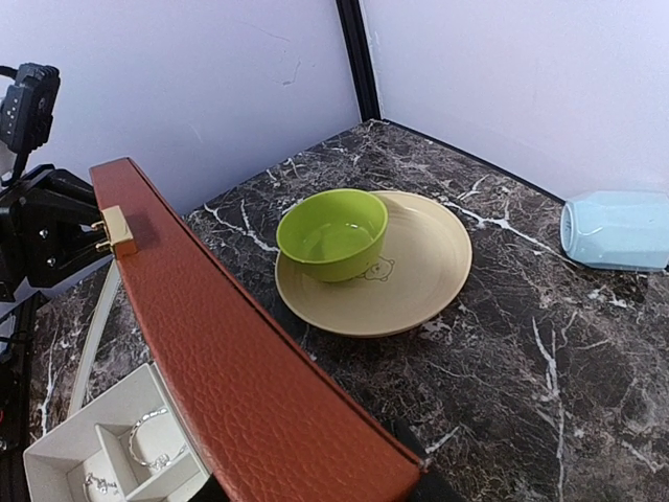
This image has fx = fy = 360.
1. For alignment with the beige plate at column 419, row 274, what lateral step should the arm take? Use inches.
Just about 3.6 inches to the right.
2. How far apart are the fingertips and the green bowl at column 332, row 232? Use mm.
My estimate: 317 millimetres.
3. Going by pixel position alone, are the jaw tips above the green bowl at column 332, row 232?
No.
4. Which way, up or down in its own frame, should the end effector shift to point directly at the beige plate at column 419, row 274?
The gripper should go down.
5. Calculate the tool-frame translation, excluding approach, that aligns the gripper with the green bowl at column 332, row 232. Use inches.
It's 0.3 inches to the right and 2.6 inches down.
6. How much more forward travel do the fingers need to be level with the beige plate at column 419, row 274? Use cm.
Approximately 24.0 centimetres.
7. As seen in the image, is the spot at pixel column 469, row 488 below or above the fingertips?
The spot at pixel column 469, row 488 appears below the fingertips in the image.
